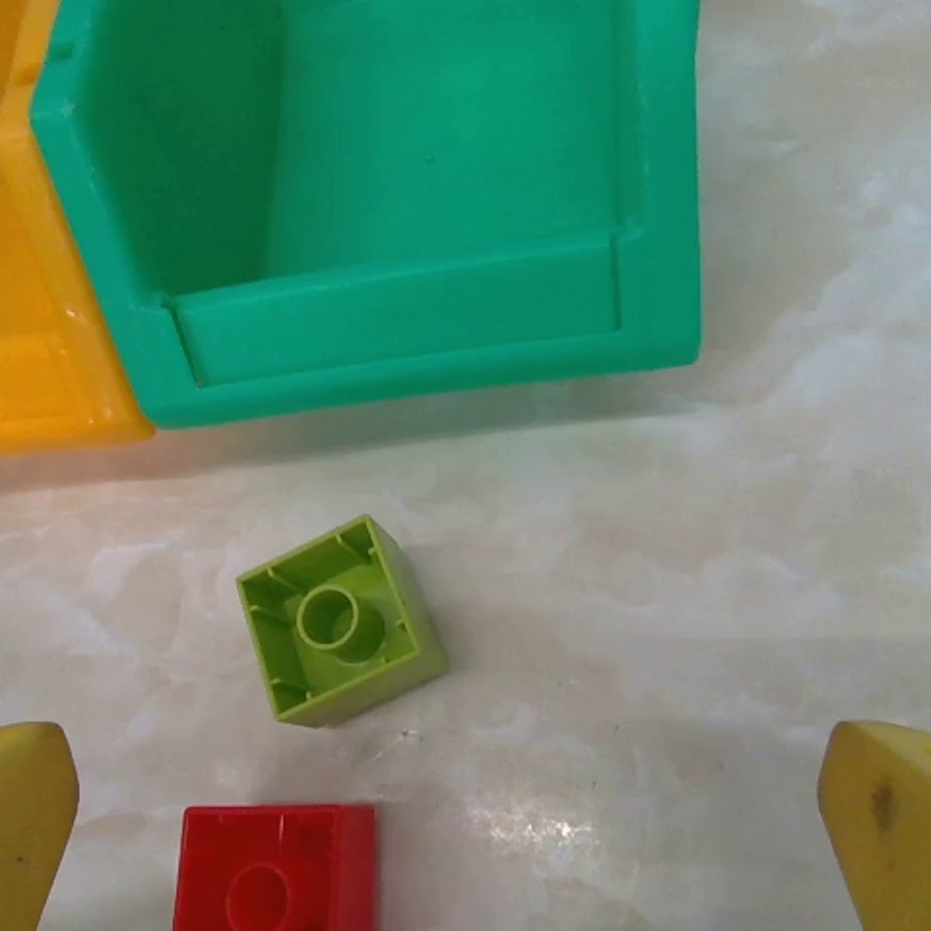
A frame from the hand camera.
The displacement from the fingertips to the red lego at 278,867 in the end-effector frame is 1.2in left, 1.9in down and 0.9in forward.
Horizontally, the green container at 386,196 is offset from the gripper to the left.
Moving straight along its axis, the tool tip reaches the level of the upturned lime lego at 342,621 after 2.6in.
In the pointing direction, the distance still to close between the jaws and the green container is 6.4in.
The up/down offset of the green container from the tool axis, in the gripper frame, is 1.9in up.
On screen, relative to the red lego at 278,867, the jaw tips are higher.
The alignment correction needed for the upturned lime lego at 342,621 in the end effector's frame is 0.9in left and 1.1in down.
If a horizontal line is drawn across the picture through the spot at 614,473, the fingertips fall below it.
